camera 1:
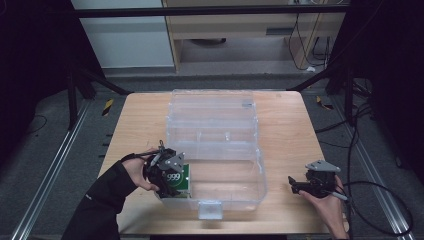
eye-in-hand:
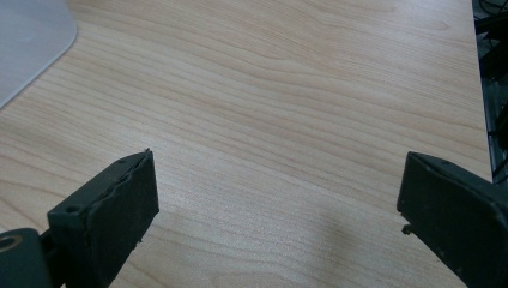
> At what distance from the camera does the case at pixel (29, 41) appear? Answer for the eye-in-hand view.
~5.9 inches.
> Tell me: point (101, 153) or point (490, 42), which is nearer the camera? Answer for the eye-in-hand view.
Point (101, 153).
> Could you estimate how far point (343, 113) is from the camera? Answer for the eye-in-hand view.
~5.9 inches.
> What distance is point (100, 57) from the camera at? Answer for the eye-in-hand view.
~6.0 inches.
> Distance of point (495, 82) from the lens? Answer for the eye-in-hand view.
~44.9 inches.
